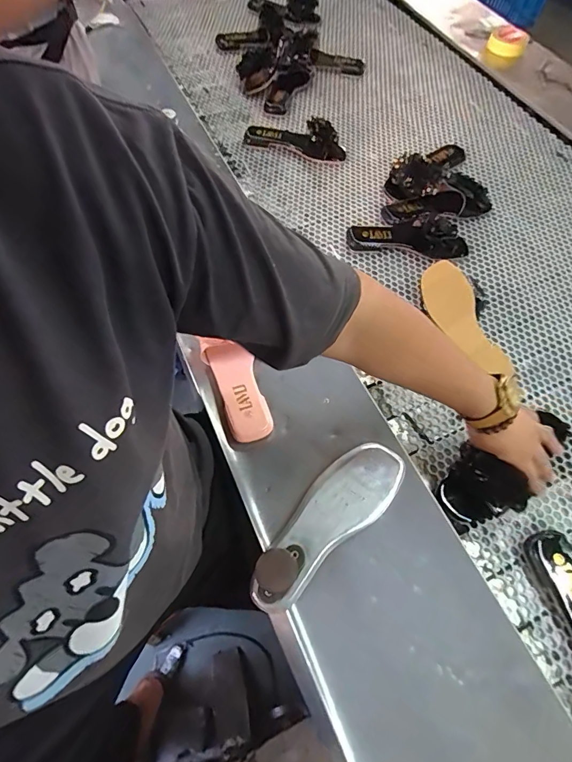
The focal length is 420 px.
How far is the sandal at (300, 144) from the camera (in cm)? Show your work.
Opposite edges: (244, 135), (345, 152)
Physical size ≈ 24.9 cm
Size in the image = √((345 - 244)² + (152 - 135)²) = 102 px
Depth = focal length × physical size / size in the image = 420 × 24.9 / 102 = 102.5 cm
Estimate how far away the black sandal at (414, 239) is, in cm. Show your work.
Opposite edges: (346, 234), (465, 240)
Physical size ≈ 24.3 cm
Size in the image = √((465 - 346)² + (240 - 234)²) = 119 px
Depth = focal length × physical size / size in the image = 420 × 24.3 / 119 = 85.8 cm
